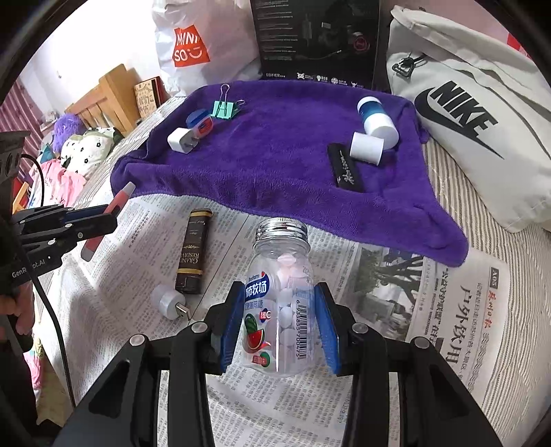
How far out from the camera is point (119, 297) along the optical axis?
156 mm

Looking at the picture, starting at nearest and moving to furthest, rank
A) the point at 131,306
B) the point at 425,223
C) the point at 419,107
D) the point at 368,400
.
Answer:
the point at 368,400 < the point at 425,223 < the point at 131,306 < the point at 419,107

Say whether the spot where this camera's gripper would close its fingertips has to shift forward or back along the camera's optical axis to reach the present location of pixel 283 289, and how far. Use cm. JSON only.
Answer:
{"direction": "back", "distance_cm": 3.9}

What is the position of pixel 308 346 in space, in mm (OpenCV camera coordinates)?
(12, 50, 83)

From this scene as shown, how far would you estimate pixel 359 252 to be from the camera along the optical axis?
0.525 feet

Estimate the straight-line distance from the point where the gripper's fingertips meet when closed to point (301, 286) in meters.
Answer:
0.04

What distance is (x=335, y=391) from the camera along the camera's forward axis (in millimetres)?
112

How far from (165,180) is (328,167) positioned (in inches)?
6.69

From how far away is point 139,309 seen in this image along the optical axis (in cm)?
15.0

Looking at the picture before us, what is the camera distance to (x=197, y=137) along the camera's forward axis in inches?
9.46

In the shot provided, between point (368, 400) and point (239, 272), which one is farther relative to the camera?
point (239, 272)

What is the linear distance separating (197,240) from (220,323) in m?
0.11

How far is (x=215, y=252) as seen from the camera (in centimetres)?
17.5

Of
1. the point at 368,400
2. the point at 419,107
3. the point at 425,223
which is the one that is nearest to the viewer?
the point at 368,400

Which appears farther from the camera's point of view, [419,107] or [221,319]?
[419,107]

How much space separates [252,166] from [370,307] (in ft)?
0.57

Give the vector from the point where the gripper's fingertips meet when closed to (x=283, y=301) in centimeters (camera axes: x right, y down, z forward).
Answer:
(0.0, -0.8, -4.2)

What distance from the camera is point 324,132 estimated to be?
0.753 feet

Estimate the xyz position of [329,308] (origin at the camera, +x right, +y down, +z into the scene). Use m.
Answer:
(0.022, 0.033, 0.088)

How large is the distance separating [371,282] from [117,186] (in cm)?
30.3

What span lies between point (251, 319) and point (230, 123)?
0.865 ft

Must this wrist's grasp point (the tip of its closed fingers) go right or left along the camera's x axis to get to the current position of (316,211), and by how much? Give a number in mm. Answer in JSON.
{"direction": "right", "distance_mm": 27}

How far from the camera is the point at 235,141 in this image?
0.24 m

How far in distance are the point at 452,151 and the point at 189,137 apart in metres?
0.34

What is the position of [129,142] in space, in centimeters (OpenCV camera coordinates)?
(-29.4, -17.8, 30.8)

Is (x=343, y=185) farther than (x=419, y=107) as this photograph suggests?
No

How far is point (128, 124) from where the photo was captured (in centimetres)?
63.7
